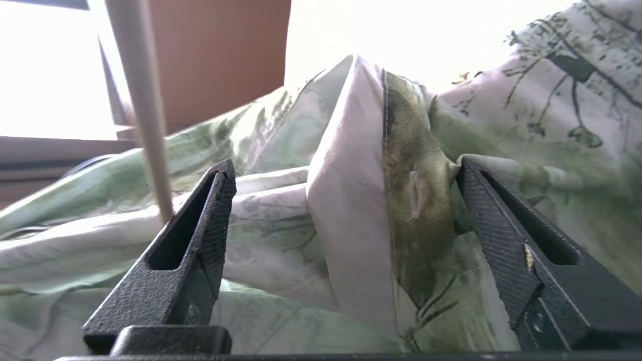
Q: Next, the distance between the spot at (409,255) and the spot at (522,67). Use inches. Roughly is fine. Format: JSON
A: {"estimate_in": 4}
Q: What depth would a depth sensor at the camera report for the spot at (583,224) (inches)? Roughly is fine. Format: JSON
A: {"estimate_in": 5}
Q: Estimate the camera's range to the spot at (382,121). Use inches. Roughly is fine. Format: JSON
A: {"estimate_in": 5}
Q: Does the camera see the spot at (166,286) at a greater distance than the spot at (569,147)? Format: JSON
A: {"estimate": false}
